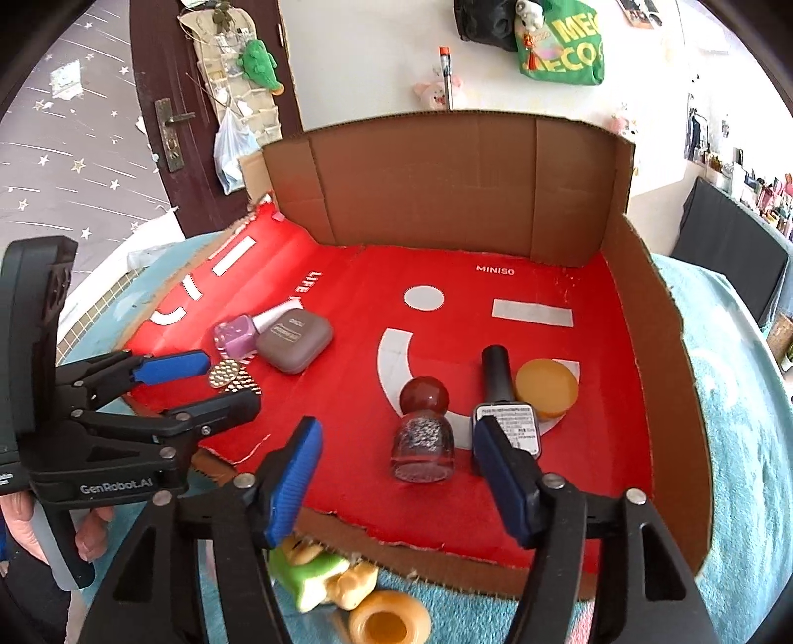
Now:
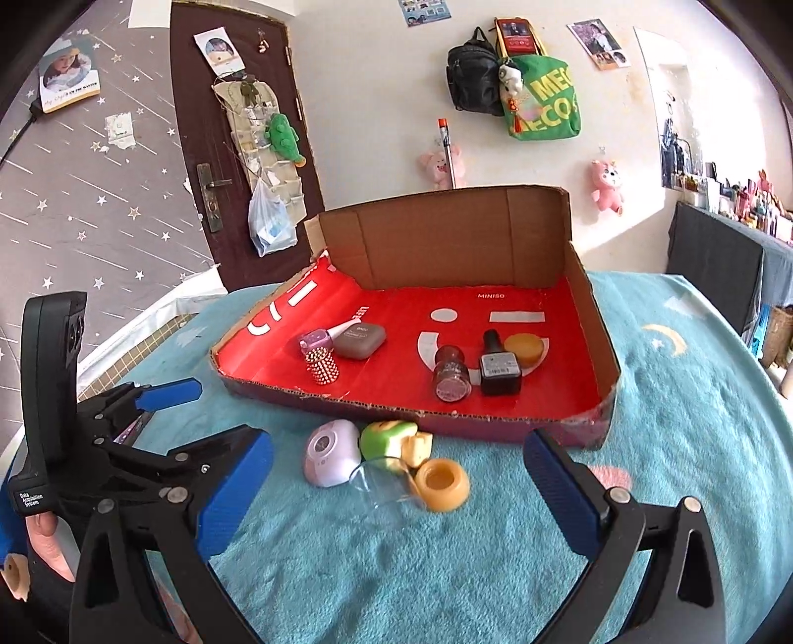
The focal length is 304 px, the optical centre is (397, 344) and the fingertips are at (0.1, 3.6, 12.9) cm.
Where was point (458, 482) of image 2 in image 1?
[413, 635]
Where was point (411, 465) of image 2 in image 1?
[341, 607]
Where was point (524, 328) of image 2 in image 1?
[543, 340]
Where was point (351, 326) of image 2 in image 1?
[286, 313]
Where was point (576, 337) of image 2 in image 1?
[622, 367]
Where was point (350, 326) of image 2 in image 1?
[284, 313]
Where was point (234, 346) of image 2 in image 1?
[136, 345]
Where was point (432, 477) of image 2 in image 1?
[374, 625]
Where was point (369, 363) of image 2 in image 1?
[304, 381]
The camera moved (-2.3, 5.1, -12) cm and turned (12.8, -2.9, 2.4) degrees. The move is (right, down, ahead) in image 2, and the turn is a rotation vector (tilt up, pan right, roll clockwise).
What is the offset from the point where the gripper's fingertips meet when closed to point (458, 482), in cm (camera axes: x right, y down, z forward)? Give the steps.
Match in image 1: (413, 635)
Lens distortion: too large to triangulate
Depth by eye ≈ 17.0 cm
Right of the camera ≈ 3.8 cm
Down from the camera ≈ 8.5 cm
Offset = (right, down, depth) - fingertips = (3.8, 8.5, 17.0) - (0.1, 3.6, 12.9) = (3.7, 4.9, 4.1) cm
Between the fingers? no
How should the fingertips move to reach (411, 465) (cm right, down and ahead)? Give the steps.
Match in image 1: (341, 607)
Lens distortion: too large to triangulate
Depth by eye ≈ 18.6 cm
Right of the camera ≈ 0.9 cm
Down from the camera ≈ 7.9 cm
Offset = (right, down, depth) - fingertips = (0.9, 7.9, 18.6) - (0.1, 3.6, 12.9) = (0.8, 4.3, 5.7) cm
Between the fingers? no
